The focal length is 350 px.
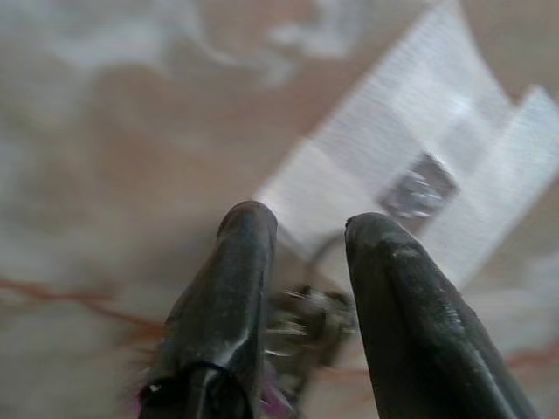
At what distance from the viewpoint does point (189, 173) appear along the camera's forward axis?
0.115 m

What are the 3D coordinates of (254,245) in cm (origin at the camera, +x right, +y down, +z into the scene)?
(-0.4, 0.9, 7.3)

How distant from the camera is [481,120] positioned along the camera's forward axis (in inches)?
5.19

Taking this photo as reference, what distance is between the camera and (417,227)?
0.141 metres

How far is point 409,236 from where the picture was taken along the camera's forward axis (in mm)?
78

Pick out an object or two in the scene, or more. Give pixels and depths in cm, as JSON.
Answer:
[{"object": "hook", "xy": [419, 187], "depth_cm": 13.6}]

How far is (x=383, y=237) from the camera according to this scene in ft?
0.252

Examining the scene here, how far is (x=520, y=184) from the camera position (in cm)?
14.6

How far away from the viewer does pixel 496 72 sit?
126mm

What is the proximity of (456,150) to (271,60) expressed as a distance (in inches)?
3.14

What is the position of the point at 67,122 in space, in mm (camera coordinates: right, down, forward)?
(-60, -24, 103)

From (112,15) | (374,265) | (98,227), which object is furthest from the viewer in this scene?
(98,227)

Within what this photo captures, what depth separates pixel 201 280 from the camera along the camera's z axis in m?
0.063

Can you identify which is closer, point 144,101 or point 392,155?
point 144,101

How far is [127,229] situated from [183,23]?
2.64 inches

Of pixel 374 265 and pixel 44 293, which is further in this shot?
pixel 44 293

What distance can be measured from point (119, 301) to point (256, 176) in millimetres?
68
